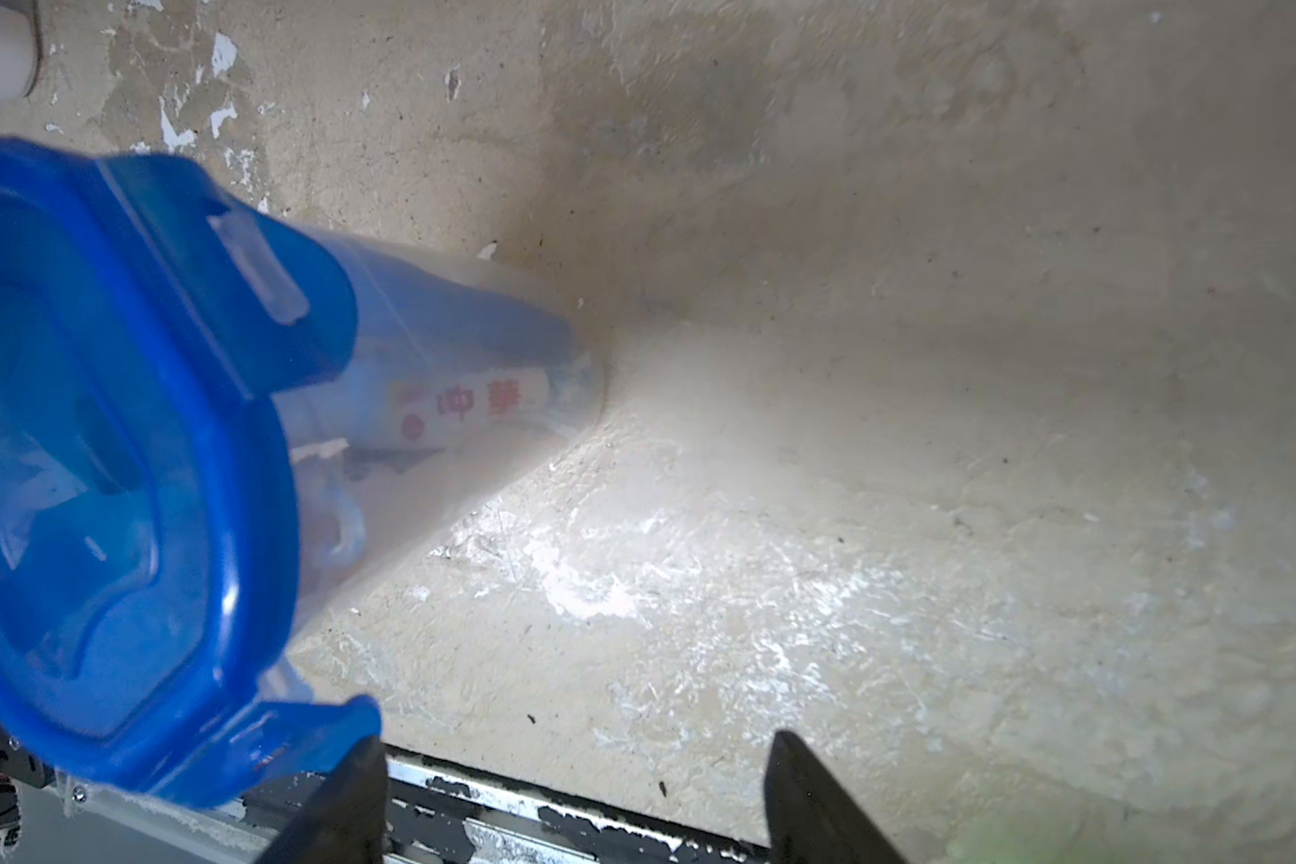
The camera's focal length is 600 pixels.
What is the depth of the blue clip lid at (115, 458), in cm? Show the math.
Physical size ≈ 7.9 cm
Endpoints: (98, 159), (134, 789)
Apparent size = √((134 - 98)² + (789 - 159)²) = 631 px
Distance from the camera = focal length × physical size / apparent size = 600 × 7.9 / 631 = 7.5 cm
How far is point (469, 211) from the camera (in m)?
0.214
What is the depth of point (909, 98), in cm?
16.0
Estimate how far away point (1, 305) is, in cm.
8.3
